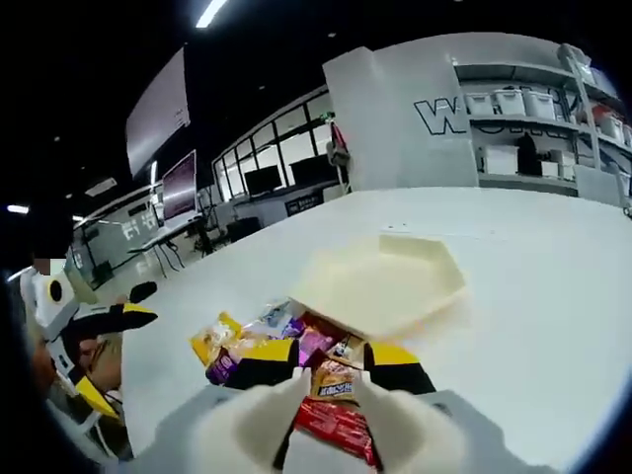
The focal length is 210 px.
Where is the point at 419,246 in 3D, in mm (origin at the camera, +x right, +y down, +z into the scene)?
(138, -2, 297)

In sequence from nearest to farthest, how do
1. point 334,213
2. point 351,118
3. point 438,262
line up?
1. point 438,262
2. point 334,213
3. point 351,118

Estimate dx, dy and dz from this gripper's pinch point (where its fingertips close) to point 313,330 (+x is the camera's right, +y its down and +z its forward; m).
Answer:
(-0.026, 0.026, 0.068)

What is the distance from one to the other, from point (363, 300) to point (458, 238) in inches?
9.67

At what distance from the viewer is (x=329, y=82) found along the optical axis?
2.218m

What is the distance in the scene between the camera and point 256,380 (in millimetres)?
62

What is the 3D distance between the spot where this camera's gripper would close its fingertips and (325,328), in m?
0.075

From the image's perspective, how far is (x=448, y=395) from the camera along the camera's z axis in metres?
0.050

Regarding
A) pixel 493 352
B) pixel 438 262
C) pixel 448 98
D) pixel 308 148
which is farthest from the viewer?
pixel 308 148

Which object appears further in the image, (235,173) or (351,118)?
(235,173)

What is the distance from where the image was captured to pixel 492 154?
1395 millimetres

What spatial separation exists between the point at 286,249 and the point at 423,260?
0.315 m

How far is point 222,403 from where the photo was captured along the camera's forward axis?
0.044 meters

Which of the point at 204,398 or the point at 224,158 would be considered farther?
the point at 224,158

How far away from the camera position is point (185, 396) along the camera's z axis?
135 mm

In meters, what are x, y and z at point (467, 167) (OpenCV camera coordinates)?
(0.727, -0.421, 0.855)

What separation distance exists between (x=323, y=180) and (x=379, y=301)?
285.2 cm

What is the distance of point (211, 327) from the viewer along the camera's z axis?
0.720 ft

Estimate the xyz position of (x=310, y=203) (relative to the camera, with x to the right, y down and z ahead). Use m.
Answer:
(-0.212, -0.518, 2.419)

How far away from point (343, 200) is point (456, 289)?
81.9cm

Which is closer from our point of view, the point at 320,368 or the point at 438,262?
the point at 320,368

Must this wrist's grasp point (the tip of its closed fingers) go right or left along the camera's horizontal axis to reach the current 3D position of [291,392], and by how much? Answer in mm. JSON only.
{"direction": "left", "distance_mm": 26}

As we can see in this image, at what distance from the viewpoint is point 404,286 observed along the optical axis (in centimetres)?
24.8

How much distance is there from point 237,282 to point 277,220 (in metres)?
2.039

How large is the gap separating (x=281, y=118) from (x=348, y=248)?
439.8 cm

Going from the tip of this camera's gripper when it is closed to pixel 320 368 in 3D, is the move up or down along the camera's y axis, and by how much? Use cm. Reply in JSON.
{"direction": "down", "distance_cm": 4.4}

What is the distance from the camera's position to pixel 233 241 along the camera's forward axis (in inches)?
101.06
